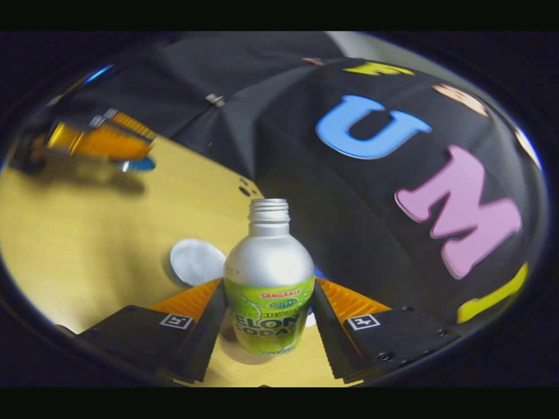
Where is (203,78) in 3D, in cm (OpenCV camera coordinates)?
(-27.1, -55.5, 48.2)

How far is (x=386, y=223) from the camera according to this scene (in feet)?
1.294

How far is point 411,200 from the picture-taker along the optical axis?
36.5 centimetres

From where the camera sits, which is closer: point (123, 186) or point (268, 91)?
point (123, 186)

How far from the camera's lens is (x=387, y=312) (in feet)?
0.241

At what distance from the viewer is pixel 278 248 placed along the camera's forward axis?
0.111 m

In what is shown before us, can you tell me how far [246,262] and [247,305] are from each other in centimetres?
3.4

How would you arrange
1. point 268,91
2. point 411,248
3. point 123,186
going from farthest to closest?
point 268,91
point 411,248
point 123,186

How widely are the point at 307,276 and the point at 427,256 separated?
0.404 meters

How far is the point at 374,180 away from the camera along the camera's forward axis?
0.424m

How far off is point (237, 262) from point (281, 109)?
2.261ft

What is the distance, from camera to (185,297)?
0.328ft

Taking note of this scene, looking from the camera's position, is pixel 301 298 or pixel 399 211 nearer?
pixel 301 298

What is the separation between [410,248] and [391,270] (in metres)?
0.077

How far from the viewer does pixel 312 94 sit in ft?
1.906

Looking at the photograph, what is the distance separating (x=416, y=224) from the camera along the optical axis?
0.353 metres

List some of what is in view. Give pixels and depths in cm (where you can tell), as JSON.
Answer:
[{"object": "bottle", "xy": [269, 291], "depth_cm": 10.0}, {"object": "teacup", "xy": [197, 261]}]

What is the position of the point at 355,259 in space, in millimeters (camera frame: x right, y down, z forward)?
(191, 141, 422)
